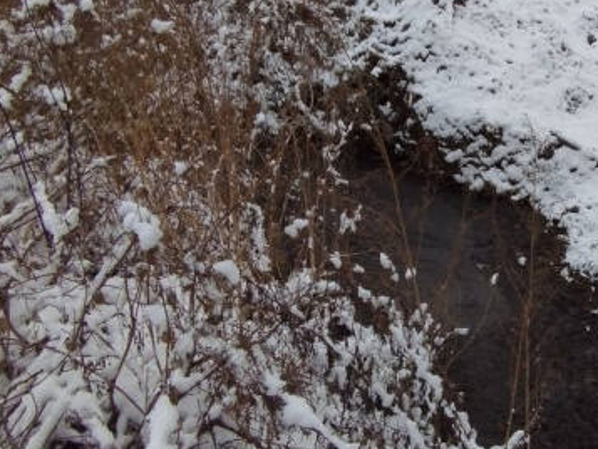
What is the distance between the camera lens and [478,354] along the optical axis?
4399mm

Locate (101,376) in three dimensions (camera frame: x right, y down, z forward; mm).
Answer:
(-689, 551, 2619)

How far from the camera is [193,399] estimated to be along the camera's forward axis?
2937 mm

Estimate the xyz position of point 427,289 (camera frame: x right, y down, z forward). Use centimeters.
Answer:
(106, 52, 496)

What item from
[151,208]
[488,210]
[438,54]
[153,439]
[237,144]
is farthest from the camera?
[438,54]

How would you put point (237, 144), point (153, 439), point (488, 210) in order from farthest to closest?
point (488, 210) > point (237, 144) > point (153, 439)

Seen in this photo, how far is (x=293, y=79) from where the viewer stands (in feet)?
21.4

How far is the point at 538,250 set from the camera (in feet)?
17.6

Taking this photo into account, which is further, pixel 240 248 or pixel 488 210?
pixel 488 210

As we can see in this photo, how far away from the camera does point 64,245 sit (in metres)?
2.83

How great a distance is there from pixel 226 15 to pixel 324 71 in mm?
1321

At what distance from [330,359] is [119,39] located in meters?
2.66

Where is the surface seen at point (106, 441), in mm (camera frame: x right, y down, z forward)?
(-605, 719, 2387)

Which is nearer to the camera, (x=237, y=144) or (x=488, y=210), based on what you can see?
(x=237, y=144)

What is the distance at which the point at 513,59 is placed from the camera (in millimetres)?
6773

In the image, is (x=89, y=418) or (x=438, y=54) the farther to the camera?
(x=438, y=54)

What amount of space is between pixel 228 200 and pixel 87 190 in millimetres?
645

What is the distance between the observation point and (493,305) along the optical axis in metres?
4.82

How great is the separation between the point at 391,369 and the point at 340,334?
453 mm

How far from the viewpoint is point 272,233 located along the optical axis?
3452mm

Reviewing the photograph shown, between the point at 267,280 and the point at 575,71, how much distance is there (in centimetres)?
508

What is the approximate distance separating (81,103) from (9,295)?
1.44 m

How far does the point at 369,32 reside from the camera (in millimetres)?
7546
